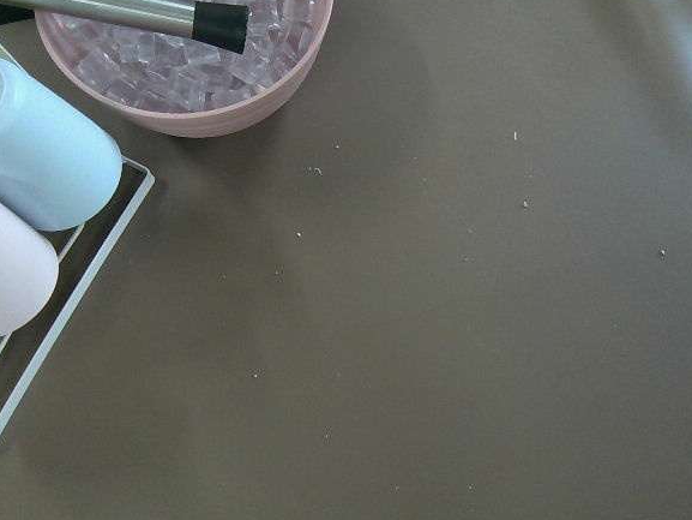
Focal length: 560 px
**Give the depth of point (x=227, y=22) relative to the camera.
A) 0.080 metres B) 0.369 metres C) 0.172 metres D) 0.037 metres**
B

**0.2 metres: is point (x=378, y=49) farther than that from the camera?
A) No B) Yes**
B

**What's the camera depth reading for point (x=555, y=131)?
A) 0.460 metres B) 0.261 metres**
A

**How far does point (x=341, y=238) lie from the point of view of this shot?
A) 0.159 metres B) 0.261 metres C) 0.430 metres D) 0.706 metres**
C

